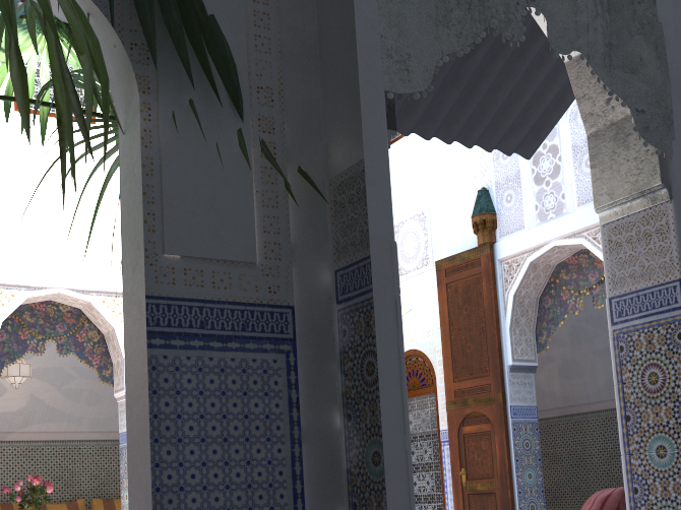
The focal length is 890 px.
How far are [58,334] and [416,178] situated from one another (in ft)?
10.7

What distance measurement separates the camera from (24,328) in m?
6.77

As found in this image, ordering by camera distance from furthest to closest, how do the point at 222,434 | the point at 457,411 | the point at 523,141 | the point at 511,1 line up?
the point at 457,411 > the point at 523,141 > the point at 511,1 > the point at 222,434

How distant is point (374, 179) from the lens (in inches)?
87.8

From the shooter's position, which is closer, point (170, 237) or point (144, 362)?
point (144, 362)

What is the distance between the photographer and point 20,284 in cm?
656

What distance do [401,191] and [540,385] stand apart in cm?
288

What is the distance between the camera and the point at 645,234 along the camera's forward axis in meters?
2.95

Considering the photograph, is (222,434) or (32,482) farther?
(32,482)

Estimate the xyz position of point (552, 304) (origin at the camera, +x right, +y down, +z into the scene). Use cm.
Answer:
(156, 37, 673)

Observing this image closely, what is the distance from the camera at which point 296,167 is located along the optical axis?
8.16 ft

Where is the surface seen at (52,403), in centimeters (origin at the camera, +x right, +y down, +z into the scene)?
(-290, 148, 870)

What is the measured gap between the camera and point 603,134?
3.10 m

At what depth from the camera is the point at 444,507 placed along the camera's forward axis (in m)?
7.02

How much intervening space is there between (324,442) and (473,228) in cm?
485

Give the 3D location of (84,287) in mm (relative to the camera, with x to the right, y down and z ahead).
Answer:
(-1980, 241, 6819)

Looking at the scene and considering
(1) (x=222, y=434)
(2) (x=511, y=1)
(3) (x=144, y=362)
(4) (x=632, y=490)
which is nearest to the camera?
(3) (x=144, y=362)

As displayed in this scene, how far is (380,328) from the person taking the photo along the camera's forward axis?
83.7 inches

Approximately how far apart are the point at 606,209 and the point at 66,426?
22.9 feet

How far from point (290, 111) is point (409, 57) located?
35cm

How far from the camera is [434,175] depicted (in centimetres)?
760

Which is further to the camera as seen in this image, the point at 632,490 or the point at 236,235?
the point at 632,490

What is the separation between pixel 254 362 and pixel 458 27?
1.06 metres
